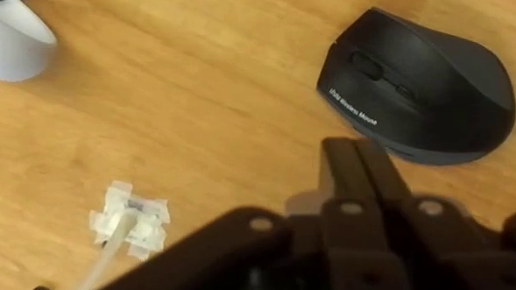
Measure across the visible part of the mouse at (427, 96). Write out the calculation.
Physical span ≈ 10.2 cm
Endpoints: (325, 61), (513, 126)
Span in pixels = √((513 - 325)² + (126 - 61)²) = 199 px
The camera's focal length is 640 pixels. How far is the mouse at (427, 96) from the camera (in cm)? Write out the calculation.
Distance = focal length × physical span / span in pixels = 640 × 10.2 / 199 = 32.8 cm
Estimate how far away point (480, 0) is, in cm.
33.7
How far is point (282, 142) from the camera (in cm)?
37.1
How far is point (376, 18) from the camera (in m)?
0.33
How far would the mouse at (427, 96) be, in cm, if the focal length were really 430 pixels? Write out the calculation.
Distance = focal length × physical span / span in pixels = 430 × 10.2 / 199 = 22.0 cm
